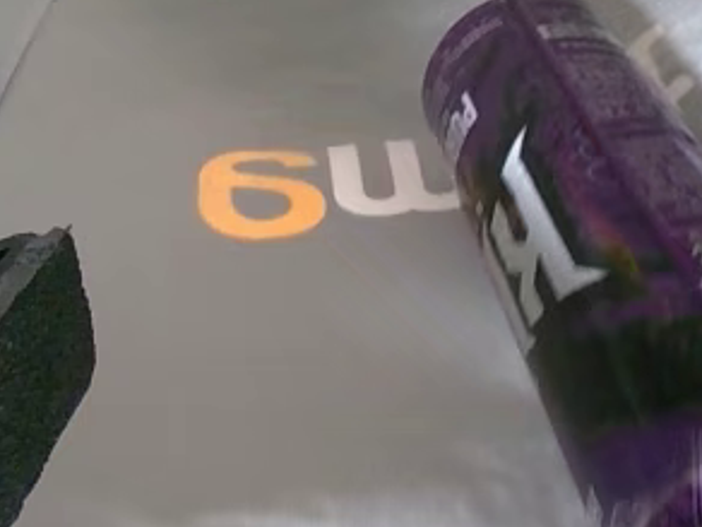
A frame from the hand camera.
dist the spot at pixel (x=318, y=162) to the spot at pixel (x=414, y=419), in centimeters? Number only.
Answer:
10.3
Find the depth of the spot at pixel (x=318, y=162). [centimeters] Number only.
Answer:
28.8
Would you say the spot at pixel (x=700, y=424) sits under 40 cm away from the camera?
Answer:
Yes.
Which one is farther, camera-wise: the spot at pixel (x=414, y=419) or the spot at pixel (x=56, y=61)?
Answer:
spot at pixel (x=56, y=61)
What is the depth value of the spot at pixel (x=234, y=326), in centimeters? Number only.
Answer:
24.2
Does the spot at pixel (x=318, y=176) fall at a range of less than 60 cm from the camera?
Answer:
Yes.
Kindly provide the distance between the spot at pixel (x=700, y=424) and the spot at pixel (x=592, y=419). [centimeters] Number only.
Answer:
2.3
